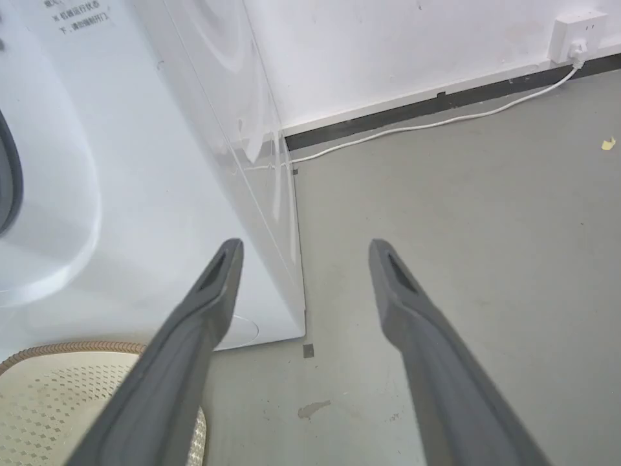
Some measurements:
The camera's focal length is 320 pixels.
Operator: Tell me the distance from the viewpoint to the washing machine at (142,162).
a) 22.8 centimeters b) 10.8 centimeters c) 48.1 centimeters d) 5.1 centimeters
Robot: a
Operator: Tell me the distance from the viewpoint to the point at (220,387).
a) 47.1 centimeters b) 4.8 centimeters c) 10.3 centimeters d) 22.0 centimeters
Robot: a
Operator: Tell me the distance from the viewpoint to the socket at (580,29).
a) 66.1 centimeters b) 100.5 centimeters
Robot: a
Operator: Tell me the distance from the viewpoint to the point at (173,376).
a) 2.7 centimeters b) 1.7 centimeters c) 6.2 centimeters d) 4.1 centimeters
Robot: c
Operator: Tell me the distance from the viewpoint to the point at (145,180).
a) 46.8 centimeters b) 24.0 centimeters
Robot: b
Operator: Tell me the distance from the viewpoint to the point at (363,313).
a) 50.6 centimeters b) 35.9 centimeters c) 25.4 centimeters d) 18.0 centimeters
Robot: a
